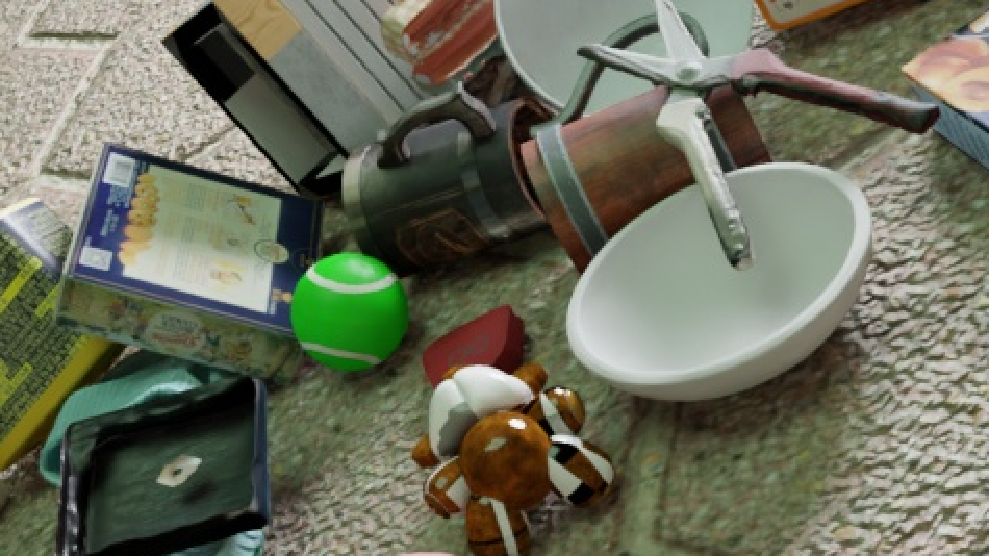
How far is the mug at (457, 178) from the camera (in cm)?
106.6
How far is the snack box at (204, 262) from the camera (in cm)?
113.7
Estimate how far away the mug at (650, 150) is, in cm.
99.1
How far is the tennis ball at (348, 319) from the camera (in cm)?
105.8
